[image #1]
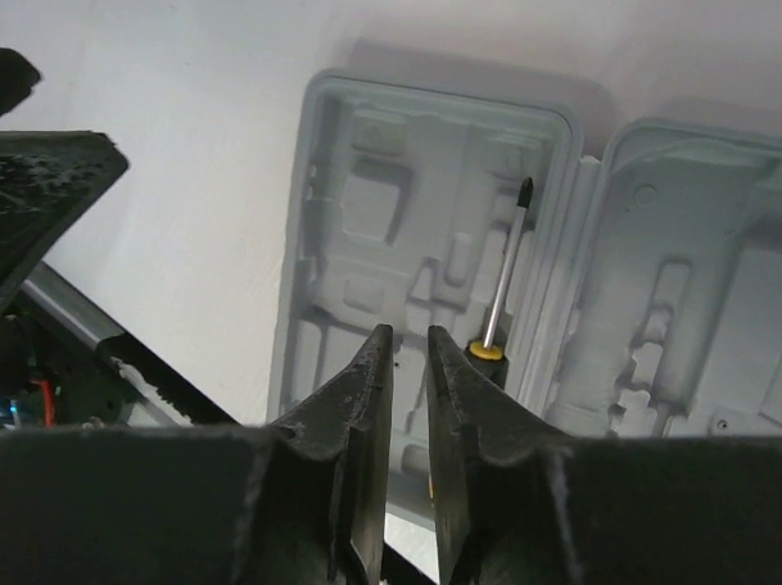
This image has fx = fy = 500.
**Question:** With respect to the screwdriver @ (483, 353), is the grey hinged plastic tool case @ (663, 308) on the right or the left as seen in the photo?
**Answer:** right

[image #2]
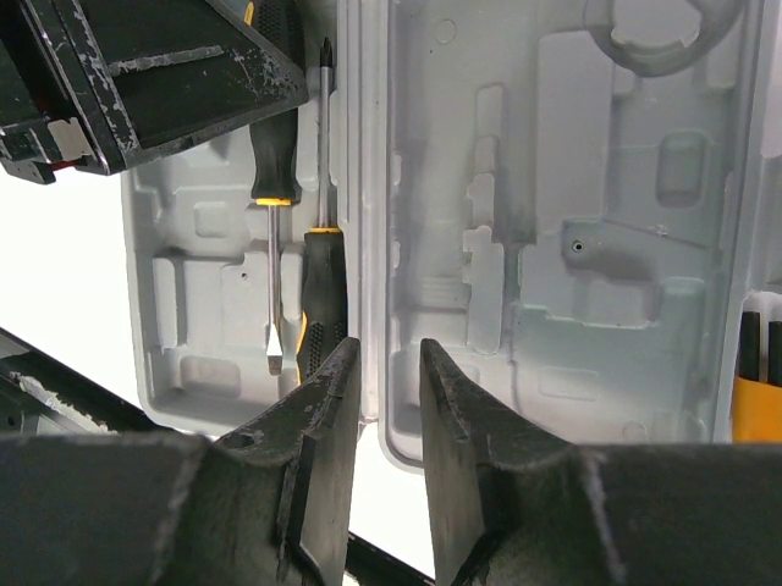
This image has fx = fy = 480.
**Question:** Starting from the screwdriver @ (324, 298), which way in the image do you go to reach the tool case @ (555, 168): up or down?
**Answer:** up

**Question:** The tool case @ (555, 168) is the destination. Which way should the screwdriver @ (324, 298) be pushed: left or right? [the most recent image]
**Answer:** right

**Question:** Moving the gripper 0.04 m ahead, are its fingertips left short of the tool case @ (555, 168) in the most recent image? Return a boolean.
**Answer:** True

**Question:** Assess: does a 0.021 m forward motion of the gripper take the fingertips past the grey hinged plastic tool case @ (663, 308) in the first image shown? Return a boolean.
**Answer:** False

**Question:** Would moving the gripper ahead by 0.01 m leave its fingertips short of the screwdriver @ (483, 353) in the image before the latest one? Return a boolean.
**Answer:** True

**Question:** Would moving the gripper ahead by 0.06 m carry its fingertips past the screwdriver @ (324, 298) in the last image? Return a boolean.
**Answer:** True

